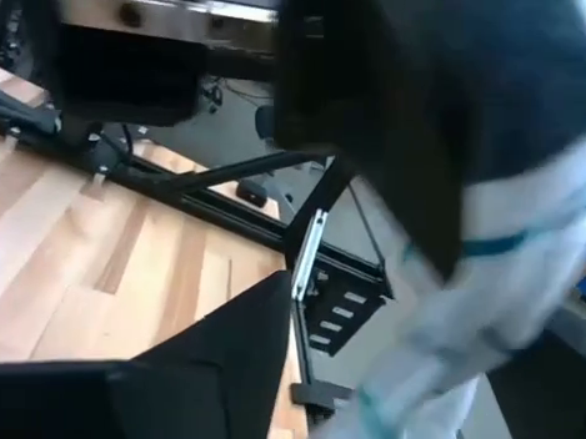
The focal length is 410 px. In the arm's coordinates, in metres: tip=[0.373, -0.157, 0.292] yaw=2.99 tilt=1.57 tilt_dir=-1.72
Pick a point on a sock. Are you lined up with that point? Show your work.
Sock: pixel (492, 277)
Spot straight below the gripper: below the picture
Offset right in the picture: about 0.001 m
Offset up in the picture: about -0.033 m, after correcting for the viewing angle (in raw pixels, the point is above the landing spot)
Picture right, in the arm's axes = (cos(yaw), sin(yaw)) = (cos(2.99), sin(2.99)) = (-0.989, 0.151)
Picture up, in the arm's axes = (-sin(yaw), cos(yaw)) = (-0.151, -0.989)
Move = offset right * picture right + offset up * picture up = 0.001 * (-0.989, 0.151) + (-0.033) * (-0.151, -0.989) = (0.004, 0.033) m
New position = tip + move = (0.373, -0.157) + (0.004, 0.033) = (0.377, -0.124) m
Distance to move = sqrt(0.004^2 + 0.033^2) = 0.033 m
Lined up (within 0.02 m)? 0.033 >= 0.02, so no
